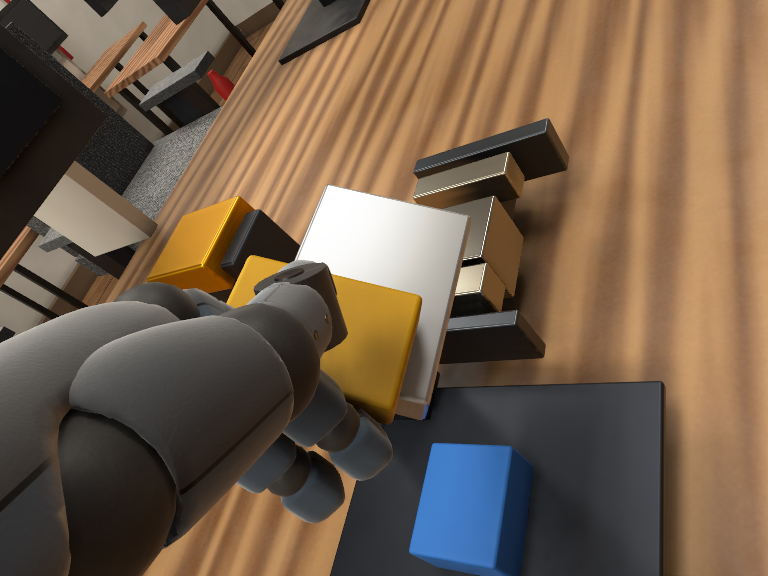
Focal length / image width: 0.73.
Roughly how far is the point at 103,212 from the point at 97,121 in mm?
269

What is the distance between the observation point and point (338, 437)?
156mm

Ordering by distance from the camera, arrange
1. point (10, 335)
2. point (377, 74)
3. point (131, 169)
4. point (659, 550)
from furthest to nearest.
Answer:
point (131, 169) > point (10, 335) > point (377, 74) > point (659, 550)

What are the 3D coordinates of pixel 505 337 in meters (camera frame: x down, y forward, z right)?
(0.030, 0.346, 0.074)

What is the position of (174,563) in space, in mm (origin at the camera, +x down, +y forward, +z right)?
(234, 483, -178)

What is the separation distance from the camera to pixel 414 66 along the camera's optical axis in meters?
0.758

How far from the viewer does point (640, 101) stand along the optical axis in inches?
18.63

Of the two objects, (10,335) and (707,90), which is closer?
(707,90)

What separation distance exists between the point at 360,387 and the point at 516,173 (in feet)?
0.941

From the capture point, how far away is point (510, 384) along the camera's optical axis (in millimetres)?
390

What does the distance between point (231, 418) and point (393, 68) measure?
785 mm

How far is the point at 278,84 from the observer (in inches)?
41.13

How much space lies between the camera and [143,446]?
0.069m

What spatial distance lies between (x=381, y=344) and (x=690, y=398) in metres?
0.229

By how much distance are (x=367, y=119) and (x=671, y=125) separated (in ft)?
1.335

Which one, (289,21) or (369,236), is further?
(289,21)

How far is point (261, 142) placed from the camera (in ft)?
3.042

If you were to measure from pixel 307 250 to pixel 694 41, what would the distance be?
0.438 metres

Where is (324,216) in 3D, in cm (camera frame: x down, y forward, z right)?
(-2.7, 21.8, -2.3)

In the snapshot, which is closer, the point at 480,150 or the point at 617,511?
the point at 617,511

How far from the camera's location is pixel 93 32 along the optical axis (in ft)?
11.926

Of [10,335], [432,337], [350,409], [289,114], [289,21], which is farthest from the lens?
[10,335]

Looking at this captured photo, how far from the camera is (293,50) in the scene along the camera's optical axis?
42.06 inches
